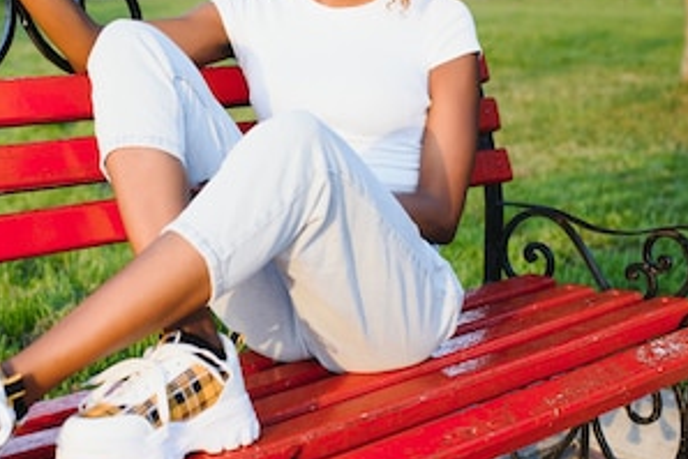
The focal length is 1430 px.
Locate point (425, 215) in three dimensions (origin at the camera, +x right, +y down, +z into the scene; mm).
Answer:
(154, -27, 2746)

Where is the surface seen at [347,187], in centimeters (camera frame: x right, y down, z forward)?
(0, -6, 223)

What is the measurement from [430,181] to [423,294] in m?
0.38

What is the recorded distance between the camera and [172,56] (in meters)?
2.43

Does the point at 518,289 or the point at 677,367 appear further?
the point at 518,289

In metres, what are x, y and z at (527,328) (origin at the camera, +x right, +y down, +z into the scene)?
(0.36, 0.20, 2.93)

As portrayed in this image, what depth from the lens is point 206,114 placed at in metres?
2.47

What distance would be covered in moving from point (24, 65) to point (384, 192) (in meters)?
10.1

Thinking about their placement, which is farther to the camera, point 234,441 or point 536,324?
point 536,324

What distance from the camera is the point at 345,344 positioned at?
248cm

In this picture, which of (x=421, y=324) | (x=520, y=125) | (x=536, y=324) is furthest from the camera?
(x=520, y=125)

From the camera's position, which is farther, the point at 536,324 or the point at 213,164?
the point at 536,324

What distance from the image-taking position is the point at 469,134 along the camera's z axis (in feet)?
9.34

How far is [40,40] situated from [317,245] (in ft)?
3.17

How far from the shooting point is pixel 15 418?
6.20 feet

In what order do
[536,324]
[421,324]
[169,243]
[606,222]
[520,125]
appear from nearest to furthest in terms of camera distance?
[169,243] < [421,324] < [536,324] < [606,222] < [520,125]

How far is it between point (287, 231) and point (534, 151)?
21.1 ft

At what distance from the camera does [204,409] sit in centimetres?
205

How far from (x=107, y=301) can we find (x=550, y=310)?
1376 mm

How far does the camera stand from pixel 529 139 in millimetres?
8930

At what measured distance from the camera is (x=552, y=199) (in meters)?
6.86

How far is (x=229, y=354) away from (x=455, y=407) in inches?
19.6

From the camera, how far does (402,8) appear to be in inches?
115
